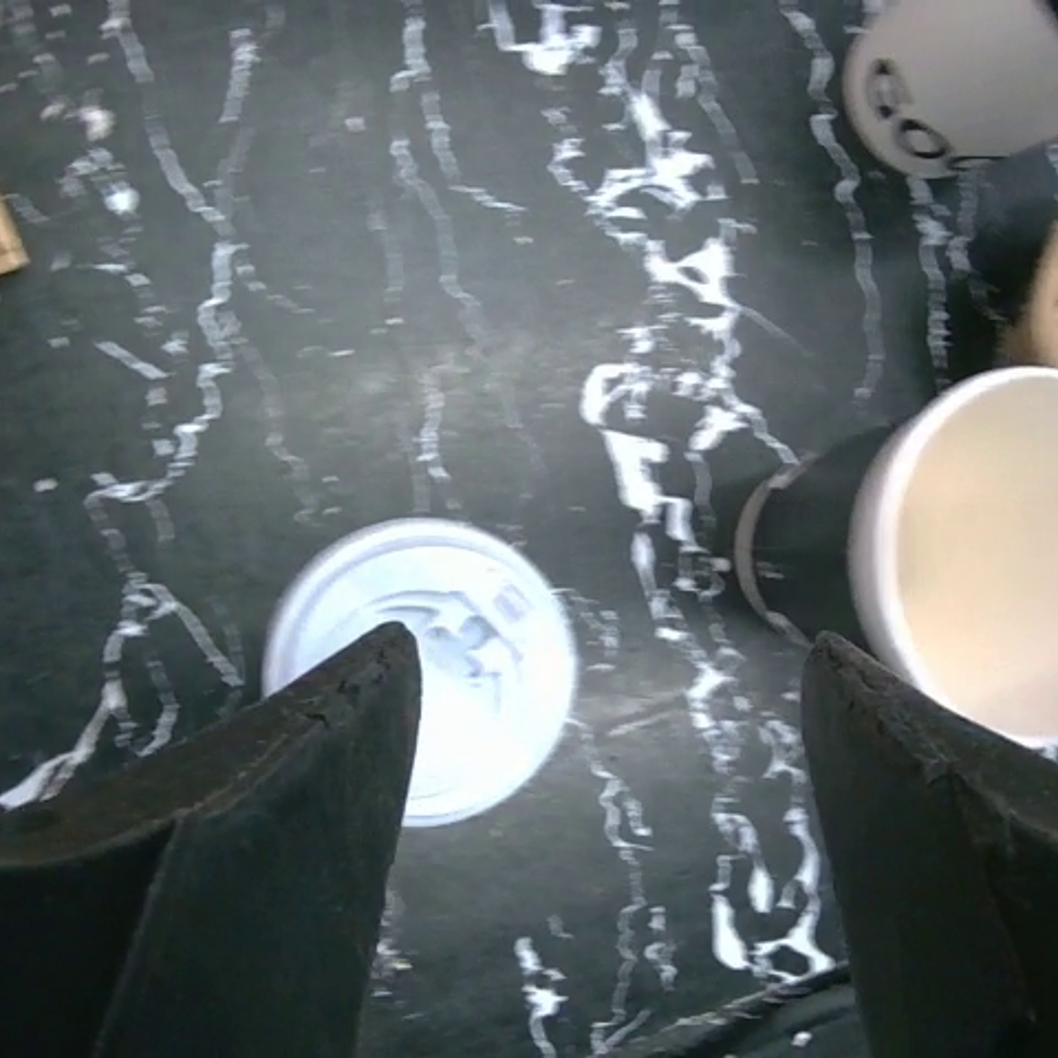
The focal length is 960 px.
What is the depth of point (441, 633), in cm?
27.5
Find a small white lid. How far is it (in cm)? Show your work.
Position in the image: (444, 618)
Opposite edges: (318, 555), (543, 763)
Size in the image = √((543 − 318)² + (763 − 555)²) = 306 px
Actual size ≈ 8.9 cm
Depth = focal length × actual size / size in the image = 960 × 8.9 / 306 = 27.9 cm
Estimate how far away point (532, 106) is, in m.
0.297
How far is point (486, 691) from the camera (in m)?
0.279
